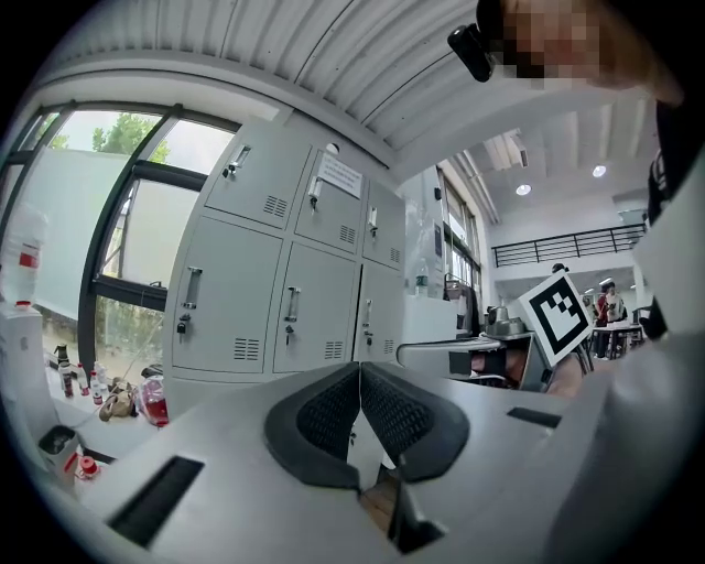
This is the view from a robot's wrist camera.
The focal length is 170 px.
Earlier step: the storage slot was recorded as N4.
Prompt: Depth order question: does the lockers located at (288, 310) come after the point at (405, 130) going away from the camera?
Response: no

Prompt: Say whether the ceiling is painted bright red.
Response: No, it's white

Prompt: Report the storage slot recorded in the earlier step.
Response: The recorded storage slot was N4.

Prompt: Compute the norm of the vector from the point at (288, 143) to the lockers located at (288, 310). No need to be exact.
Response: It's about 62 cm.

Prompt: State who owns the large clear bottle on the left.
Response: Can't tell from the photo

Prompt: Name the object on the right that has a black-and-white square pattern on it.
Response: A fiducial marker

